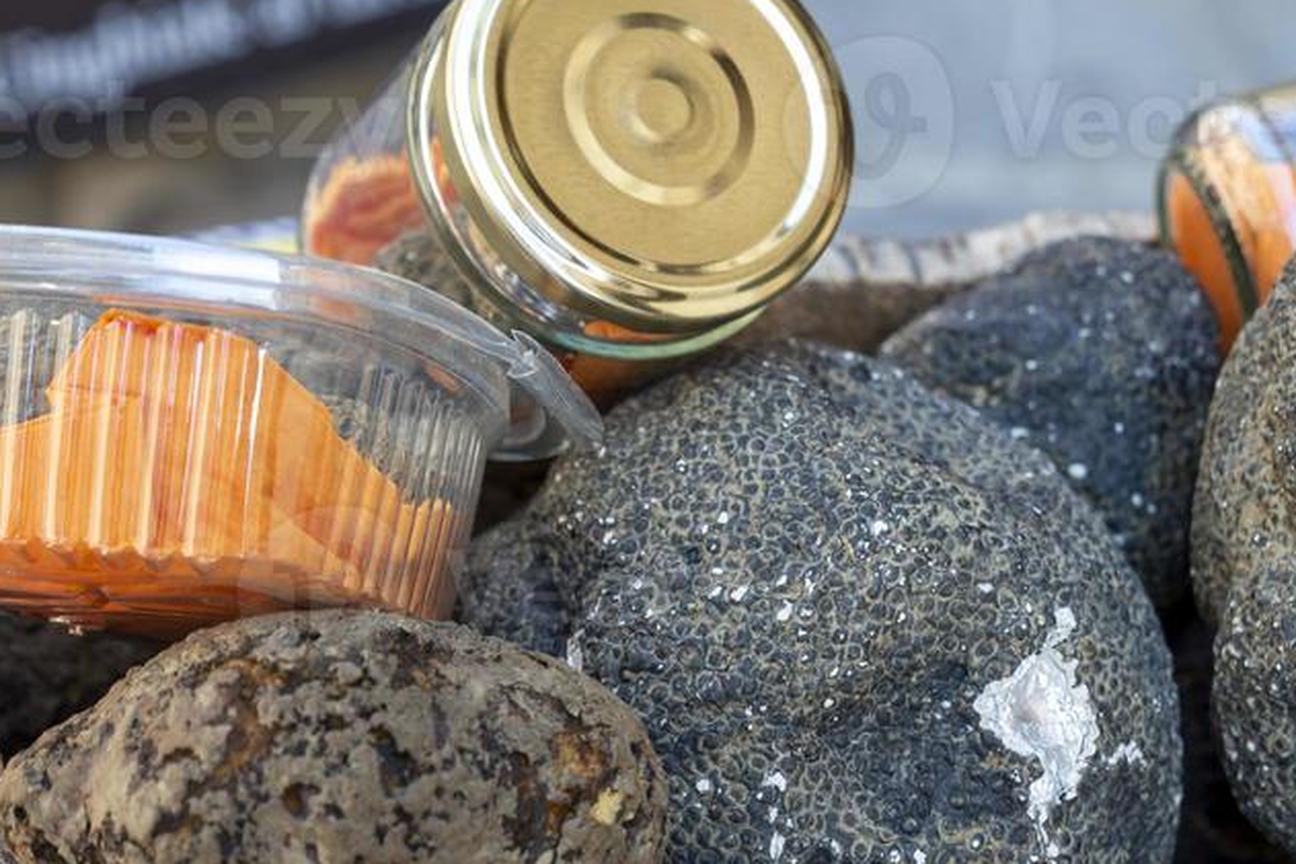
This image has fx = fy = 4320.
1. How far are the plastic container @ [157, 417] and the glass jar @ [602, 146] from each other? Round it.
Close to 0.10 m.
